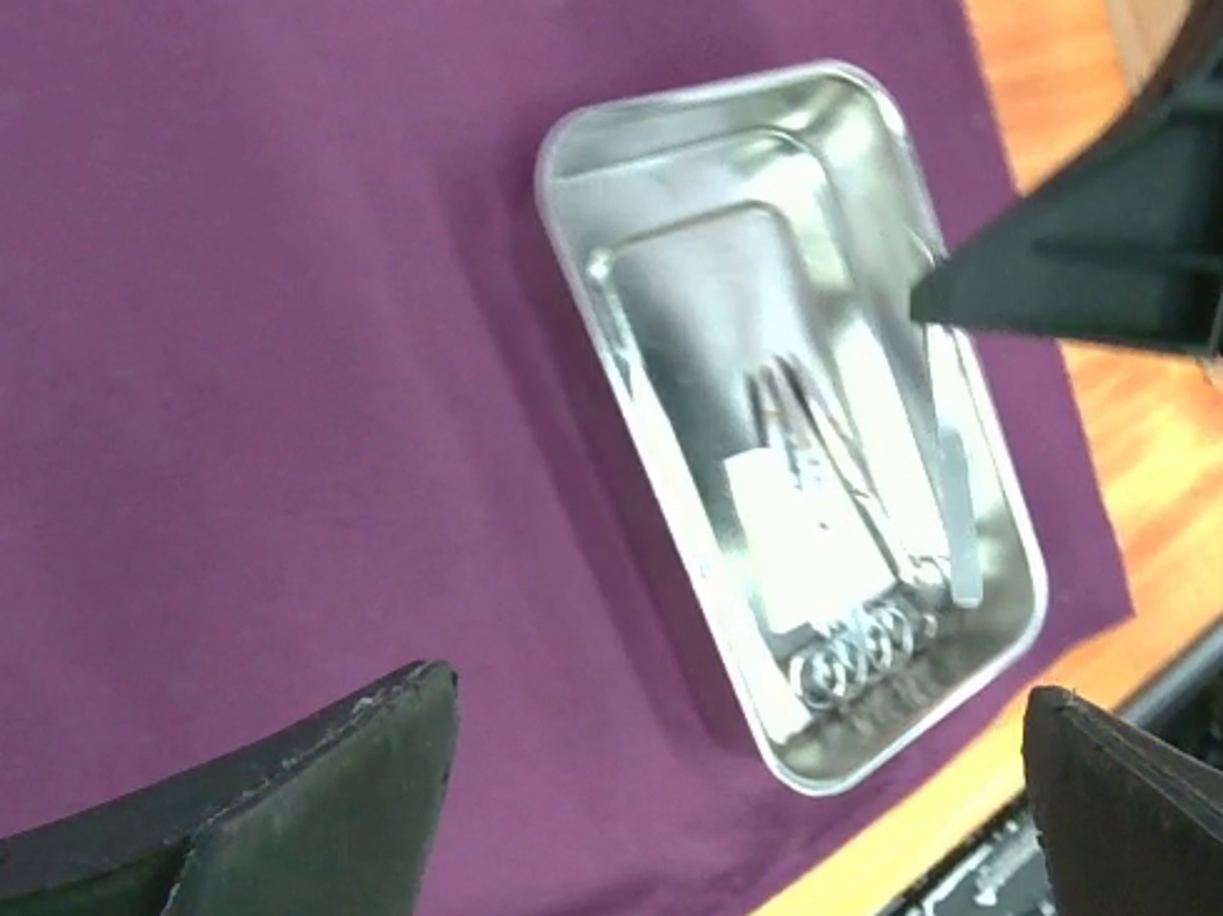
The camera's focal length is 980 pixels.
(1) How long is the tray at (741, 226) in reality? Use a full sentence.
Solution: The physical length of the tray at (741, 226) comes to roughly 9.4 inches.
